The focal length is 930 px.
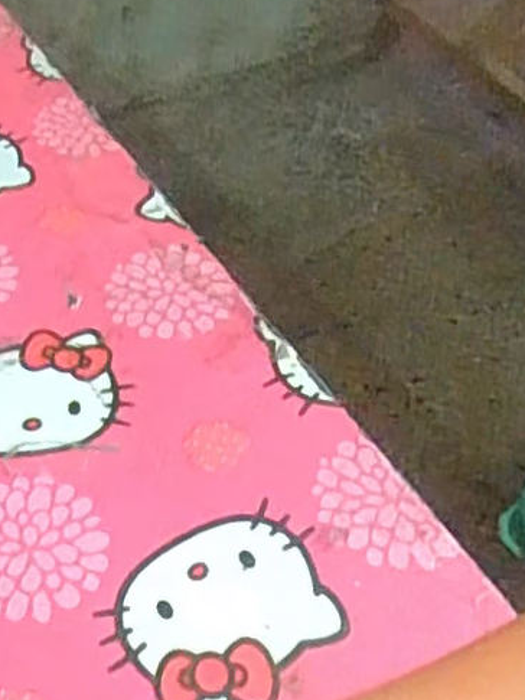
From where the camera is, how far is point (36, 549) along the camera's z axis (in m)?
0.38

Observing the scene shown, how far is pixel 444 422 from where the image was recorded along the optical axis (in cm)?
147.1

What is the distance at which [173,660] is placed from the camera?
350mm

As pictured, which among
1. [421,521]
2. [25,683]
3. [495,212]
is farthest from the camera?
[495,212]

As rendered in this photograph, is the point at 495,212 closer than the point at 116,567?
No

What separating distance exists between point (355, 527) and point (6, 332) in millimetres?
198

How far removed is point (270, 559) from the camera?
1.239ft

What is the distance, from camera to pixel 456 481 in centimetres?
142.1

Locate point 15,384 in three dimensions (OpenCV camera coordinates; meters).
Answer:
(-0.117, 0.016, 0.437)

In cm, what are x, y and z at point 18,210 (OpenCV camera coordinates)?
(-13.9, -7.9, 52.3)

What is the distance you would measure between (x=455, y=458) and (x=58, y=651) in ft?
3.78

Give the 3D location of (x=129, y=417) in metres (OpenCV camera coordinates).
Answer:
(-0.061, 0.031, 0.425)

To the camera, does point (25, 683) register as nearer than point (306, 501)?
Yes

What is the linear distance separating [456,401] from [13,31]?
3.320 ft

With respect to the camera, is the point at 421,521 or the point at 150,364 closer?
the point at 421,521

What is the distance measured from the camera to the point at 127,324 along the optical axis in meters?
0.47

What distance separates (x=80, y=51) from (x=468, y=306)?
96.5cm

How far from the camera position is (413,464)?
56.75 inches

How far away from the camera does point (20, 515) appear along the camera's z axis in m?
0.39

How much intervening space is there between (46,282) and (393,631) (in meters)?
0.25

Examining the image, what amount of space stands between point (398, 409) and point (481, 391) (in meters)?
0.14

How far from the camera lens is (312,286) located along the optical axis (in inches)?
64.81

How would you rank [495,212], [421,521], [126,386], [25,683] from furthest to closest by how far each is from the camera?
[495,212]
[126,386]
[421,521]
[25,683]
